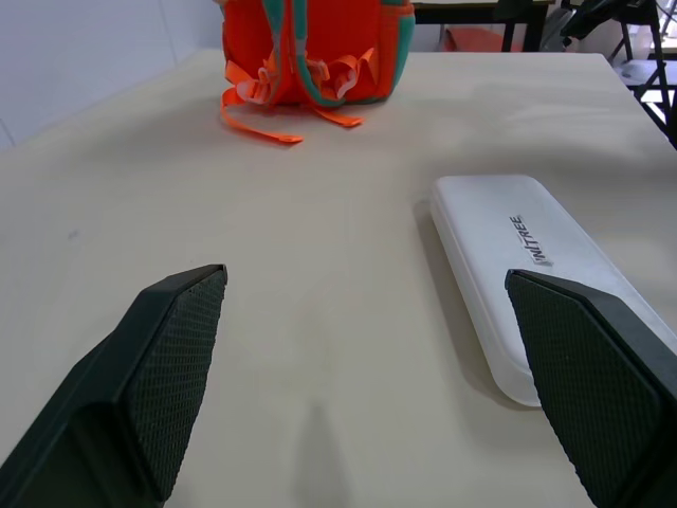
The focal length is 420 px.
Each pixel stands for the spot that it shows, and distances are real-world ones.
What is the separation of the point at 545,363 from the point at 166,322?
7.4cm

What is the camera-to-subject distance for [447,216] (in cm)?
24.8

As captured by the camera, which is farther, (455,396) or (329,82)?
(329,82)

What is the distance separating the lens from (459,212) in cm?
24.7

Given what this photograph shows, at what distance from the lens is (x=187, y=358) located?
78 mm

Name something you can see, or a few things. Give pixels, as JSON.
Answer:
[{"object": "white box", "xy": [534, 266]}]

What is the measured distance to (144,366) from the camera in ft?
0.204

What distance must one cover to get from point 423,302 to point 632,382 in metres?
0.169

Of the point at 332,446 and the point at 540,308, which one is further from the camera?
the point at 332,446

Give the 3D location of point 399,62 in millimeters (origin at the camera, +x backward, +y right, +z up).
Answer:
(-456, 66, 212)

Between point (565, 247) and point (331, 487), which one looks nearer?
point (331, 487)

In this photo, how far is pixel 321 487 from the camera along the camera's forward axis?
0.157 meters

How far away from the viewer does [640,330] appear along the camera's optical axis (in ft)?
0.219

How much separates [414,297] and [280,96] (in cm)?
33.9

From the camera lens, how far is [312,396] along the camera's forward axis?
18.7 cm

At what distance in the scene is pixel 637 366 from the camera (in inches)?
2.40

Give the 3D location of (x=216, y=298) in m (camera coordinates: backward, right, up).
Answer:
(-0.095, -0.028, -0.010)

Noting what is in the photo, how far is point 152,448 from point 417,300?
182 millimetres
